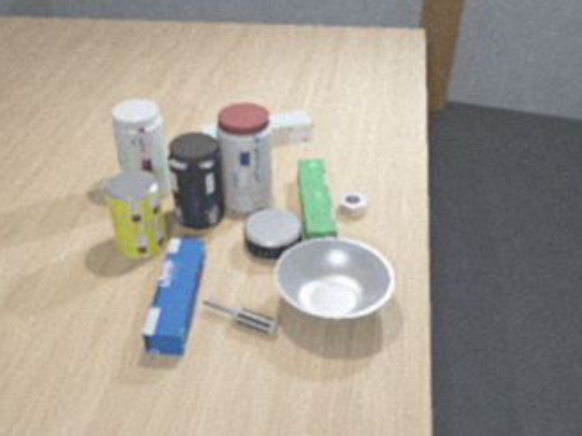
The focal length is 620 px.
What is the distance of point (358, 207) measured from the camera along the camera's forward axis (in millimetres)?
945

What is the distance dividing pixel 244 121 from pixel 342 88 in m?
0.48

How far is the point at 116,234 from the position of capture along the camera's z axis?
852mm

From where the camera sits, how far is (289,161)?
1.08 meters

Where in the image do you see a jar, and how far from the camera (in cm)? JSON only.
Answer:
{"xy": [246, 155], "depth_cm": 89.5}

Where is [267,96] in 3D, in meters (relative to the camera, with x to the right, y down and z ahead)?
(-0.049, -0.247, 1.279)

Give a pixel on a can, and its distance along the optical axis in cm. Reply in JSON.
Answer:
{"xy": [271, 234], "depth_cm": 86.6}

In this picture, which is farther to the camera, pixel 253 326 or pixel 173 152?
pixel 173 152

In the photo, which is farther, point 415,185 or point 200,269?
point 415,185

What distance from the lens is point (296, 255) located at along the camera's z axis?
82.9 centimetres

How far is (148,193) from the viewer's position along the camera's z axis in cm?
81.6

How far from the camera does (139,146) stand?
0.92 m

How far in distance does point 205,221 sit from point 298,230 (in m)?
0.14

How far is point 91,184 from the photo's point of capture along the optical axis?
1025 mm

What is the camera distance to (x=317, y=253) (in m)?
0.84

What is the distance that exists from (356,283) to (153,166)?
0.36 m

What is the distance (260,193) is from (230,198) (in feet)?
0.16

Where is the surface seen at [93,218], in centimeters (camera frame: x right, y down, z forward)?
(-31.1, -0.1, 94.9)

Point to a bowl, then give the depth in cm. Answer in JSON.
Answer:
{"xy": [333, 280], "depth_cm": 83.7}

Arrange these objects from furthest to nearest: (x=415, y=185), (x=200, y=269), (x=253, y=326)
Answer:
(x=415, y=185)
(x=200, y=269)
(x=253, y=326)
